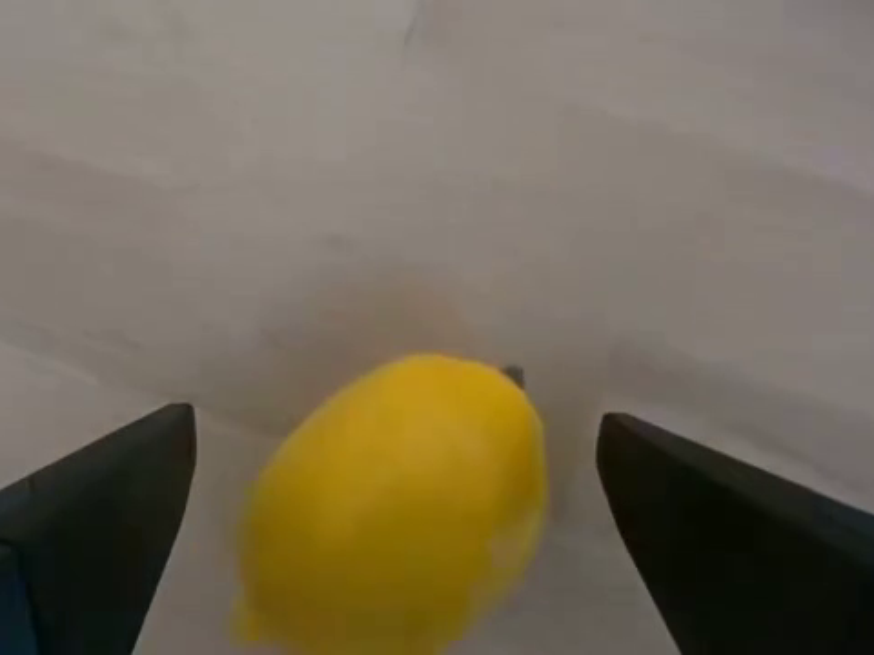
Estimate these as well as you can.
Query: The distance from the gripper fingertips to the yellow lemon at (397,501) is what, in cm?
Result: 1.5 cm
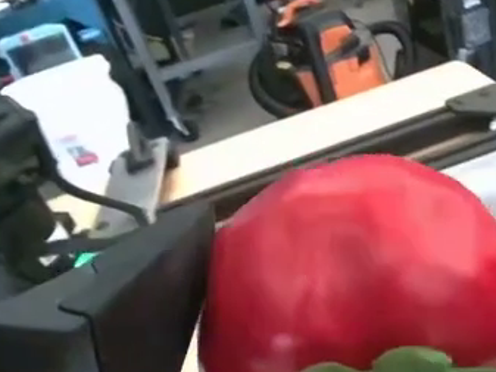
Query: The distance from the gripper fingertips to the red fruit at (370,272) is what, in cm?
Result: 3.1 cm
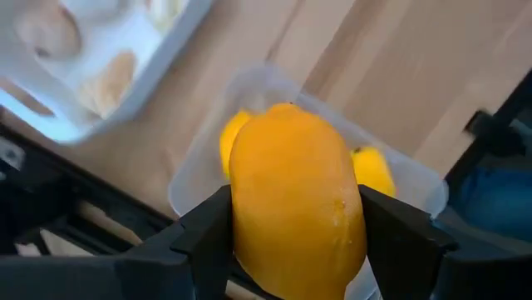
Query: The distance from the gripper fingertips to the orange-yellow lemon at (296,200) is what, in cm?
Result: 2.4 cm
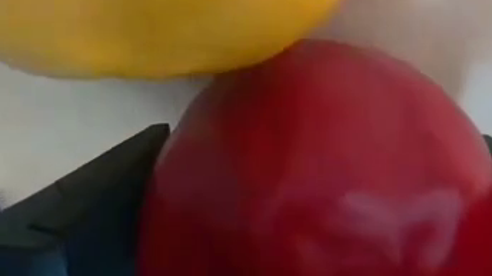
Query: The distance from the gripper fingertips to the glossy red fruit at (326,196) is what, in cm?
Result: 4.6 cm
